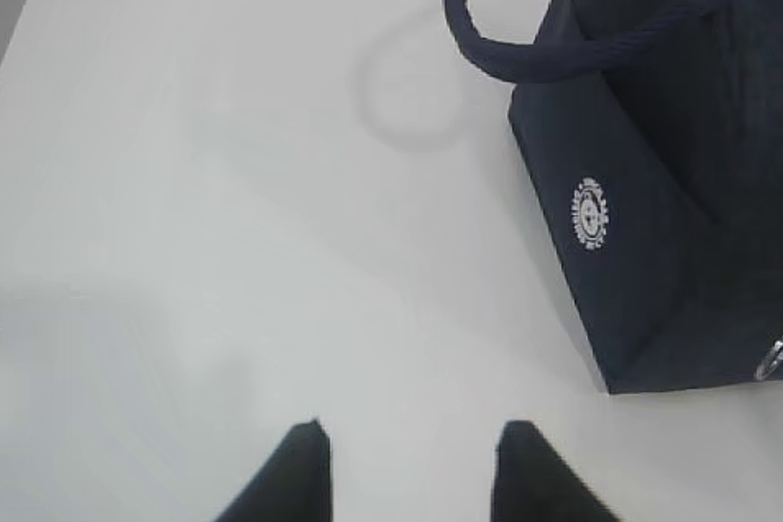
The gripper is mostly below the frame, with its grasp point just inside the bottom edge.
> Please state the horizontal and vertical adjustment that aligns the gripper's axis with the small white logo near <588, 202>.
8.3cm right, 3.0cm down.
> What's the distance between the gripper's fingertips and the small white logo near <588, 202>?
27.2cm.
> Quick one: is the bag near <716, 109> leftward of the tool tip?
Nope.
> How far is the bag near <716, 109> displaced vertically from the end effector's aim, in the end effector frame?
2.7cm up.
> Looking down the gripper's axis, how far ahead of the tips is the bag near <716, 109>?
17.5cm.
